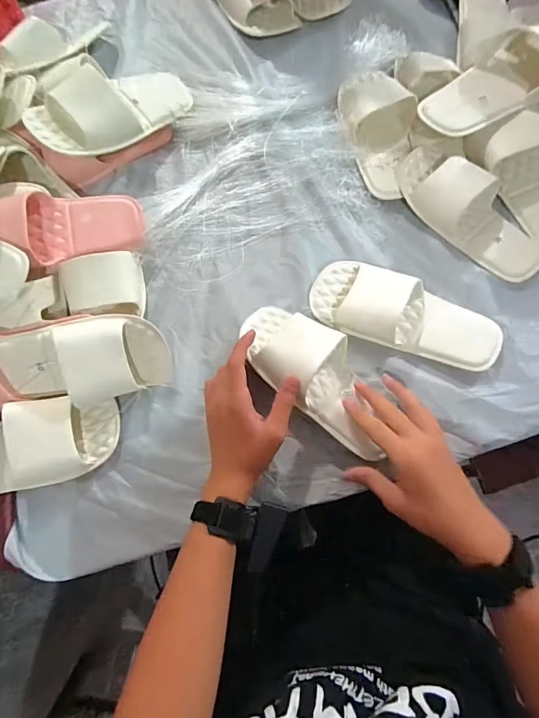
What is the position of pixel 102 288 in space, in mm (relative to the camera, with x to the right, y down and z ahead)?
(-222, -94, 525)

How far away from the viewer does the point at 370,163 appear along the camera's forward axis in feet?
1.890

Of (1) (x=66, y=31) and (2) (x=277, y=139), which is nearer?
(2) (x=277, y=139)

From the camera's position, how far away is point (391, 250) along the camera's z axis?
0.542m

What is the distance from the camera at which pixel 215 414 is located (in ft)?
1.471

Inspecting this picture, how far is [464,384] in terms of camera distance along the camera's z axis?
487mm

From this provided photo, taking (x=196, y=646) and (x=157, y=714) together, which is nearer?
(x=157, y=714)

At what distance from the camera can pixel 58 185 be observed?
0.549 metres

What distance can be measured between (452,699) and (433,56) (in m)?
0.823

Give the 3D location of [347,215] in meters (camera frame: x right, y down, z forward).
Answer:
(0.111, -0.204, 0.562)

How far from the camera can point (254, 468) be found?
0.422 meters

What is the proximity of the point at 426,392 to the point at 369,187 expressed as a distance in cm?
30.4

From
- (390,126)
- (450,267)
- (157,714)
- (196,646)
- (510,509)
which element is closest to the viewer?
(157,714)

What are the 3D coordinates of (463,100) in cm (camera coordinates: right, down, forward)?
(26.9, -35.9, 54.7)

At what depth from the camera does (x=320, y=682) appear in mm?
343

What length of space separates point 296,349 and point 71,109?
43.2 cm

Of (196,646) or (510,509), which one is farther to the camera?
(510,509)

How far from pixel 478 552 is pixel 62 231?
596mm

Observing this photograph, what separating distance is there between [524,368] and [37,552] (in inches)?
24.78

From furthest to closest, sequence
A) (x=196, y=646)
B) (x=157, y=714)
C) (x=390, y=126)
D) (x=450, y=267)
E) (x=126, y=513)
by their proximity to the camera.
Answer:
1. (x=390, y=126)
2. (x=450, y=267)
3. (x=126, y=513)
4. (x=196, y=646)
5. (x=157, y=714)

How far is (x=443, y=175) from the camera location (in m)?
0.521

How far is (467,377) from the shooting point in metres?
0.490

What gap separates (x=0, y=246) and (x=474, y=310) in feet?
1.903
